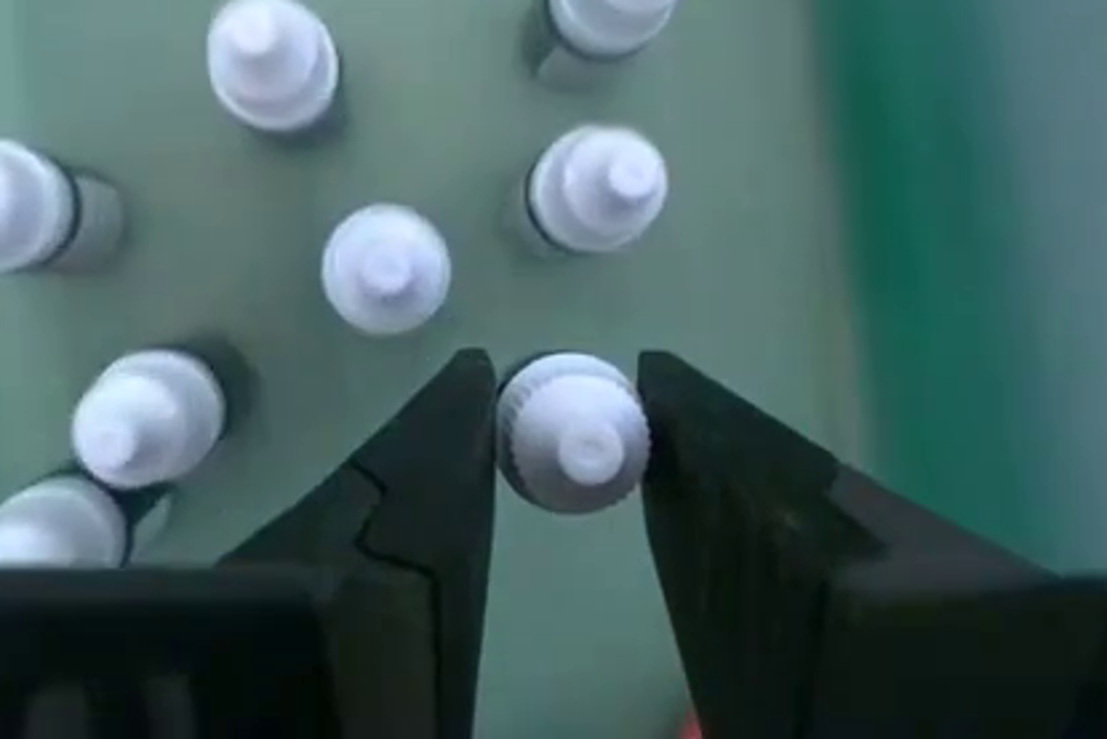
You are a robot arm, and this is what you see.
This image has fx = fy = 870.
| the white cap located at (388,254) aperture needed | 1.7 cm |
